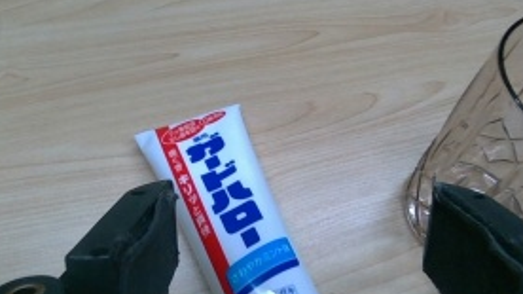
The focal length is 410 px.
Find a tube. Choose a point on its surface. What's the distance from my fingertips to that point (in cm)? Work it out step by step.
Where the fingertips would meet: pixel (298, 213), depth ≈ 11.4 cm
Tube: pixel (241, 243), depth ≈ 17.2 cm
Ahead = object depth - fingertip depth = 17.2 - 11.4 = 5.8 cm
Right of the fingertips ≈ -1.9 cm
Down from the fingertips ≈ 1.6 cm
Total distance = √(ahead² + right² + down²) = √(5.8² + (-1.9)² + 1.6²) = 6.3 cm
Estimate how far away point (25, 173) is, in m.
0.218
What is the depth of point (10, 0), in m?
0.280
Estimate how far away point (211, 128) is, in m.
0.218
